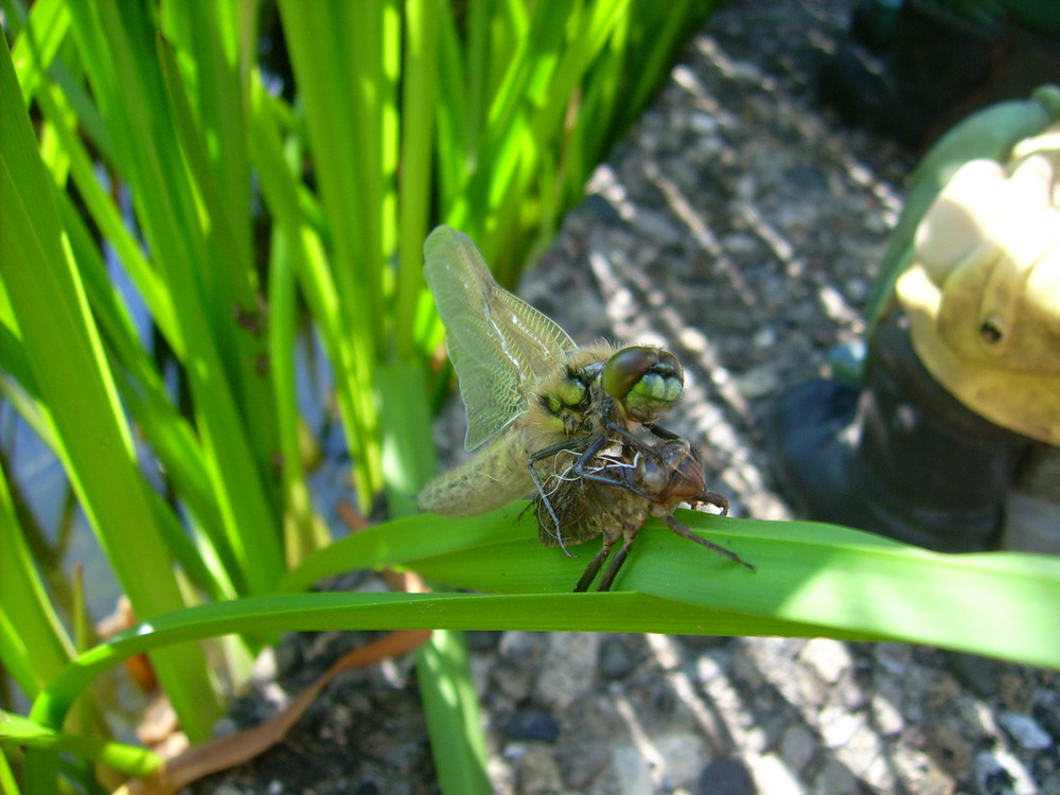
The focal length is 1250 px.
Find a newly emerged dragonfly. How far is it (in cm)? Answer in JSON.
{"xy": [535, 392], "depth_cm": 10.5}
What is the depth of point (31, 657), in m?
0.113
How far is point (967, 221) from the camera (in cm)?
11.4
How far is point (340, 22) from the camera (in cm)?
12.1
